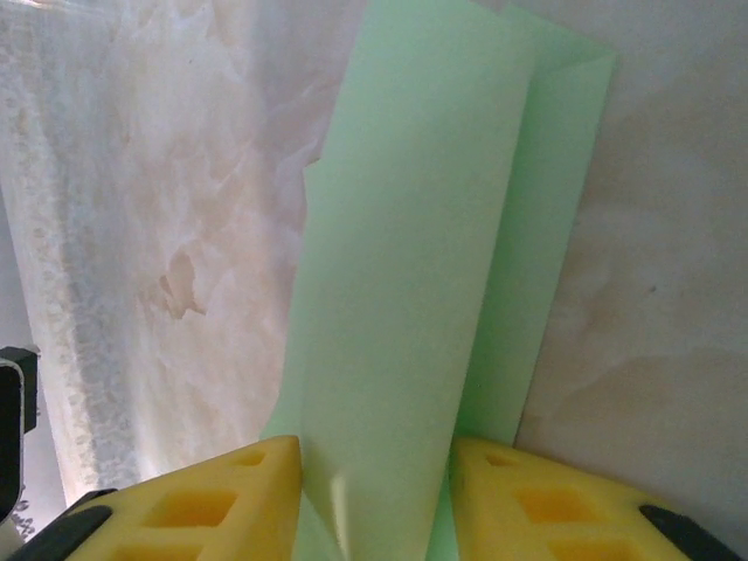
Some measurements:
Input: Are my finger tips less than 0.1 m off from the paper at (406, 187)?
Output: Yep.
